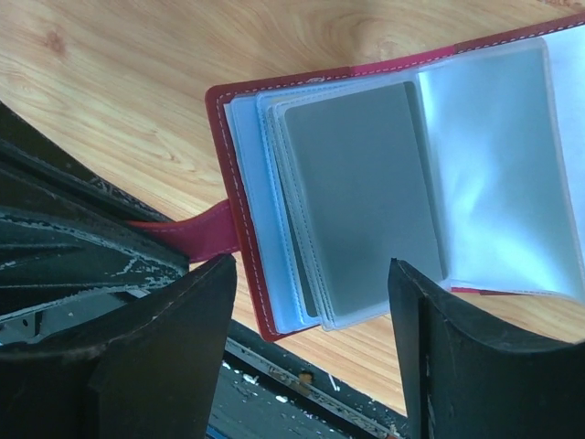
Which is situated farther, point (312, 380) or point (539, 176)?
point (312, 380)

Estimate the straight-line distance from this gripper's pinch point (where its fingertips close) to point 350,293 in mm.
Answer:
21

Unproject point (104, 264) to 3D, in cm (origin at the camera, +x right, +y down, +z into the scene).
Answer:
(-5.7, 1.4, 12.5)

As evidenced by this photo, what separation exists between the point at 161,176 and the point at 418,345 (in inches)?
7.22

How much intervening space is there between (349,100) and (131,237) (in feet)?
0.29

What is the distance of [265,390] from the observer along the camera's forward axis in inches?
9.76

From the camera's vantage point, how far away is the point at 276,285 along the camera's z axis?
0.15 meters

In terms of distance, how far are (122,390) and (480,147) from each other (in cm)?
13.7

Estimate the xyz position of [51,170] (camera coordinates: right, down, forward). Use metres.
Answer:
(-0.064, -0.013, 0.109)

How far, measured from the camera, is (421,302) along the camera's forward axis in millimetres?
94

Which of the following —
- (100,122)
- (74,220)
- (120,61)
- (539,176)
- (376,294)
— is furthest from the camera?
(100,122)

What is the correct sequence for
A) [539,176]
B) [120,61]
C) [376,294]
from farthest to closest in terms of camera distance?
[120,61], [376,294], [539,176]

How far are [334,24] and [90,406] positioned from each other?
15.9 cm

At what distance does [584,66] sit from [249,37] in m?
0.14

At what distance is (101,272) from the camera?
12.8 centimetres

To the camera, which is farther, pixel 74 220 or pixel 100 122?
pixel 100 122

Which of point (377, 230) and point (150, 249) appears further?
point (377, 230)

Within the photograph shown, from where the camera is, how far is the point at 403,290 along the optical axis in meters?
0.12

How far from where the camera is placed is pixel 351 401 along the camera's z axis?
23.3cm

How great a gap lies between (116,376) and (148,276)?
0.220ft

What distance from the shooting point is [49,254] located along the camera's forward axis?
0.12 metres

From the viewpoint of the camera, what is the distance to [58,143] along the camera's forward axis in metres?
0.27

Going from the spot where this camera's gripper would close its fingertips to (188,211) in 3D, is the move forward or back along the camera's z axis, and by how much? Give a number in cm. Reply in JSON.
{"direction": "forward", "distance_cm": 8.2}

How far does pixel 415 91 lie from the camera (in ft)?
0.50

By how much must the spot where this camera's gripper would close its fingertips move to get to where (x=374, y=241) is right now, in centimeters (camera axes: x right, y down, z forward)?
(2.5, -0.8, 0.4)

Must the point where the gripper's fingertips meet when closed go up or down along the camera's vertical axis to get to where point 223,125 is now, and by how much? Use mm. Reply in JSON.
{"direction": "up", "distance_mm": 50}

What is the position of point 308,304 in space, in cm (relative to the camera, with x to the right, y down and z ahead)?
(0.7, 3.3, 15.5)
